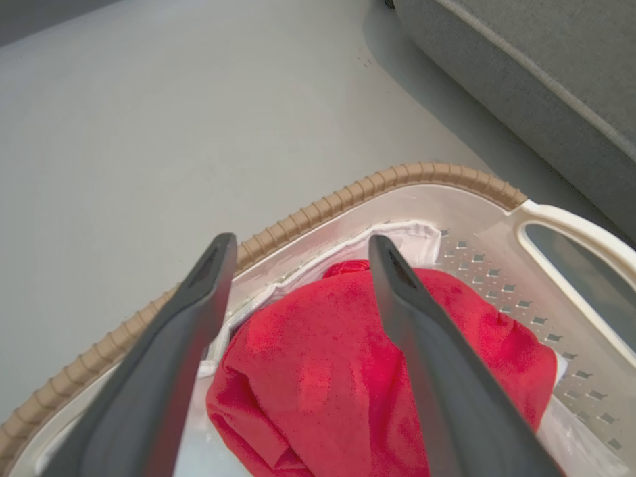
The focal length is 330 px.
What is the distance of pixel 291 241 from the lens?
0.663 ft

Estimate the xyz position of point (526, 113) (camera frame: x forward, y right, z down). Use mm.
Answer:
(314, 191, -114)

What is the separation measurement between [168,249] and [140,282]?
42 mm

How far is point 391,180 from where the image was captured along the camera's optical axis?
207 mm

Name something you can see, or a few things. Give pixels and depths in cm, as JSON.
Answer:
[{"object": "red garment", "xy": [334, 373], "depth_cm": 18.2}]

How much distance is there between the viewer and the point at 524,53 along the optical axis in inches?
11.27

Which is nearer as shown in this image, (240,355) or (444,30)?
(240,355)

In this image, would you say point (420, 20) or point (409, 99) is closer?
point (420, 20)

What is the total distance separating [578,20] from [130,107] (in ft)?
1.446

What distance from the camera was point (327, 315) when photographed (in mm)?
197

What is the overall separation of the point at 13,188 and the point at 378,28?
20.34 inches

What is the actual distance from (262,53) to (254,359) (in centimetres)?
42.1

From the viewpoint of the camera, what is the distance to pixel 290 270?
0.721 ft

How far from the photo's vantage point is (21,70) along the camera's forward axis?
0.386 m

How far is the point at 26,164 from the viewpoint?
339 millimetres

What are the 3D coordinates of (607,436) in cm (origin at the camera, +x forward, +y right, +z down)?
(18.8, 16.9, 11.5)

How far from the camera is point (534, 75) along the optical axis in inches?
11.40

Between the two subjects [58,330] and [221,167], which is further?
[221,167]
